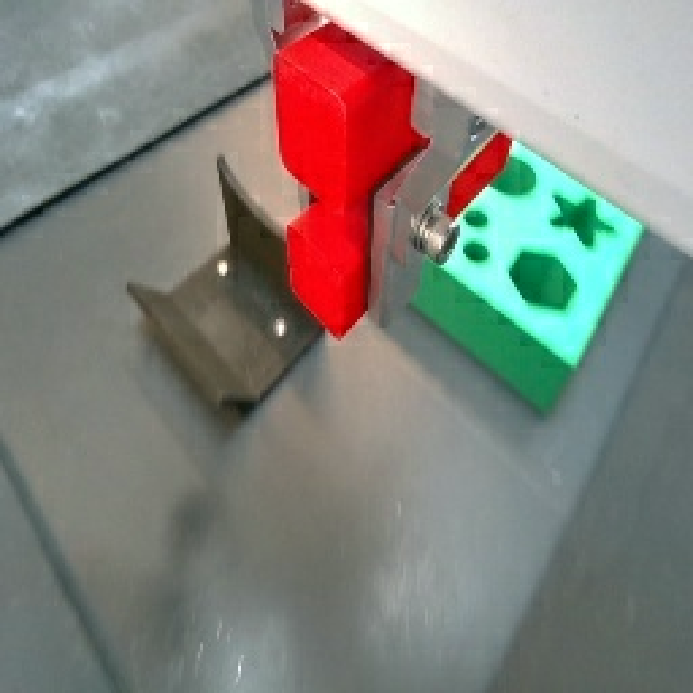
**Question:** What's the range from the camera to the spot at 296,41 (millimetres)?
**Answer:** about 103 millimetres

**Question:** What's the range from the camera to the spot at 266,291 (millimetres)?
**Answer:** about 370 millimetres

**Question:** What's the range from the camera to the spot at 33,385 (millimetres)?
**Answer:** about 329 millimetres

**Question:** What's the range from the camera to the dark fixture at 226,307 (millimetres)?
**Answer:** about 361 millimetres

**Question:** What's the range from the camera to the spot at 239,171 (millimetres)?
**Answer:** about 462 millimetres

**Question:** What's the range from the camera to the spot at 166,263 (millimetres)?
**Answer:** about 393 millimetres

